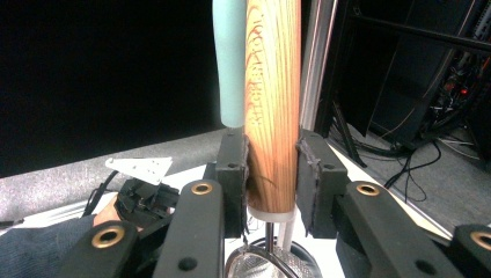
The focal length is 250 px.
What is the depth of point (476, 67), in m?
1.51
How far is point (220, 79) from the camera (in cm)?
18.4
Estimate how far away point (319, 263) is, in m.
0.39
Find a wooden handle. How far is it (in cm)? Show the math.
Location: (273, 14)
Opposite edges: (246, 106), (298, 106)
Span in pixels = 298 - 246 = 52 px
True span ≈ 2.1 cm
Distance from the camera = focal length · true span / span in pixels = 250 · 2.1 / 52 = 10.1 cm
